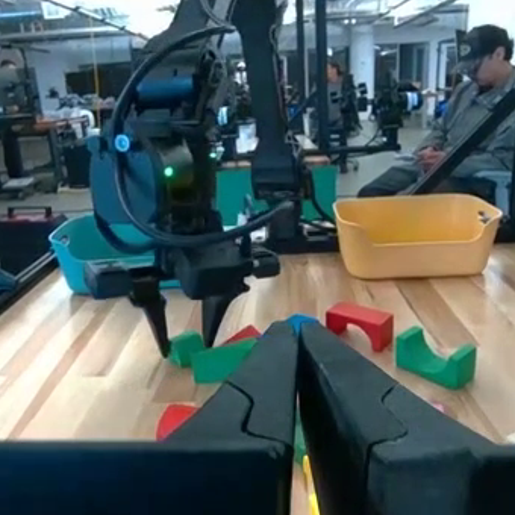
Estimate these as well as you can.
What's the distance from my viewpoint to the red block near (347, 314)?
48.0 centimeters
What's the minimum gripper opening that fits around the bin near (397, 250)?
18.8 centimeters
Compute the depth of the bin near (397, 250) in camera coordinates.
61.1 centimeters
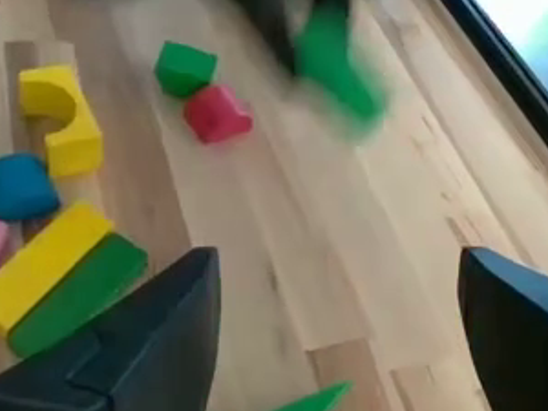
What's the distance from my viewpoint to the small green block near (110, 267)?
30.0 centimeters
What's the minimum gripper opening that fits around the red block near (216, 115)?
3.5 centimeters
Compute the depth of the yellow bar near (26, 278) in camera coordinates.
28.2 centimeters
